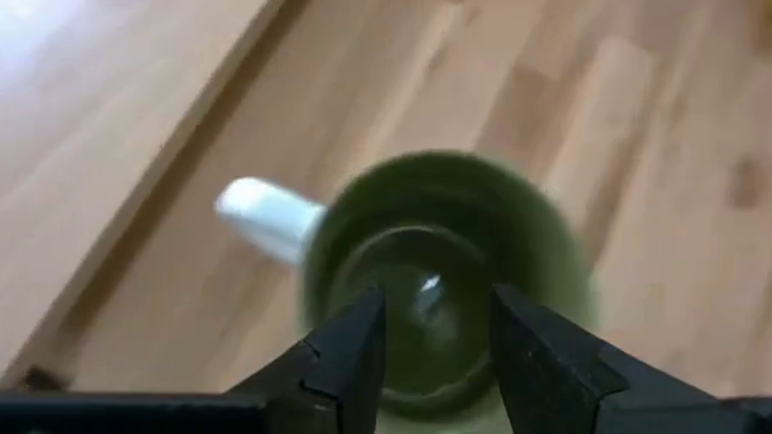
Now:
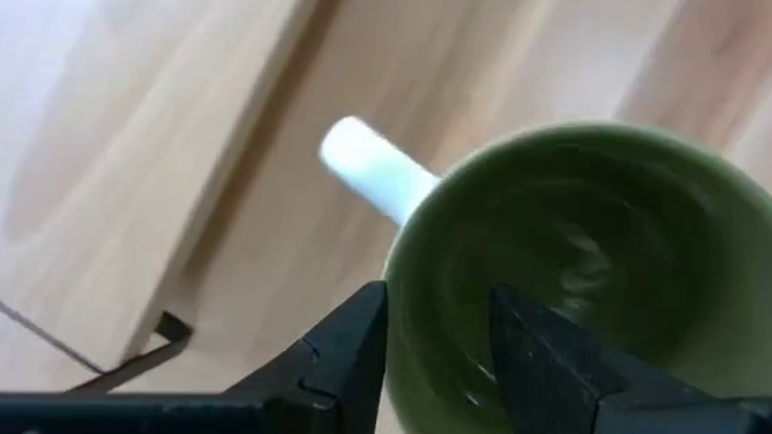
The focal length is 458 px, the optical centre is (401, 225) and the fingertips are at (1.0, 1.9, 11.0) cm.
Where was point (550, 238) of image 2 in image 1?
[407, 279]
